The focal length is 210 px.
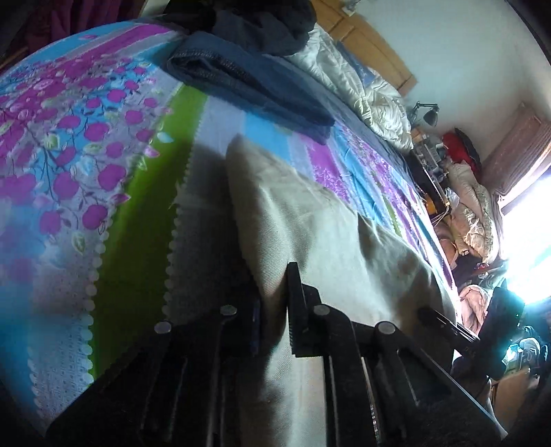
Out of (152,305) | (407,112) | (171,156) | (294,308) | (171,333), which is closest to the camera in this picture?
(171,333)

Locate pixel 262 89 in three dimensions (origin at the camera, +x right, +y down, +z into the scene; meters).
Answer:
(-0.016, -0.218, 0.308)

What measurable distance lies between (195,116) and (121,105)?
92 millimetres

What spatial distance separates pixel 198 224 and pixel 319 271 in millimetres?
105

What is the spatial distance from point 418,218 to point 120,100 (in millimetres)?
867

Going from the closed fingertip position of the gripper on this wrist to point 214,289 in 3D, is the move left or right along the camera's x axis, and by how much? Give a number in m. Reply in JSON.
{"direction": "left", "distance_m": 0.039}

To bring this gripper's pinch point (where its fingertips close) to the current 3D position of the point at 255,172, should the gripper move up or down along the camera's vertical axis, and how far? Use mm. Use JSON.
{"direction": "up", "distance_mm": 72}

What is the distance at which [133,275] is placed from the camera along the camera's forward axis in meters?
0.106

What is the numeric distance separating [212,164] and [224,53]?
0.242 m

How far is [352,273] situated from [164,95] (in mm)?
294

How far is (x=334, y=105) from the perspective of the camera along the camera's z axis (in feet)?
2.392

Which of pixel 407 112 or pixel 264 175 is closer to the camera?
pixel 264 175

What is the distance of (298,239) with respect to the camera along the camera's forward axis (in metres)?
0.160

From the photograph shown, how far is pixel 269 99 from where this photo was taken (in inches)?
12.70

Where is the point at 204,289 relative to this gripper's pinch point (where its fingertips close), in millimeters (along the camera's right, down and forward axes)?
(-45, 14, 1)

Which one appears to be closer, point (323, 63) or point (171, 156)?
point (171, 156)

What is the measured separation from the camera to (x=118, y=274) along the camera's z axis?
100 millimetres

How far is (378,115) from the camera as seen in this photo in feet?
3.339

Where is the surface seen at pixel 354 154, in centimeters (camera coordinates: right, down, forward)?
(22.4, -17.2, 52.2)

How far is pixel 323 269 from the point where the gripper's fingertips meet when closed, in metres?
0.062

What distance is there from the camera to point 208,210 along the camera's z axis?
0.166 meters

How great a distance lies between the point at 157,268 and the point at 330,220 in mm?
162

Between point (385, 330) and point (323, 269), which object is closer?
point (385, 330)

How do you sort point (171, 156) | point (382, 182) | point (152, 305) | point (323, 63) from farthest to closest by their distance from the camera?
point (323, 63) → point (382, 182) → point (171, 156) → point (152, 305)

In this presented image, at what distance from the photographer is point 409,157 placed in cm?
119.7

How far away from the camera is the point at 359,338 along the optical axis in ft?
0.220

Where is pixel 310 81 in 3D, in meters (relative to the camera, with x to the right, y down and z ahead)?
(0.163, -0.572, 0.735)
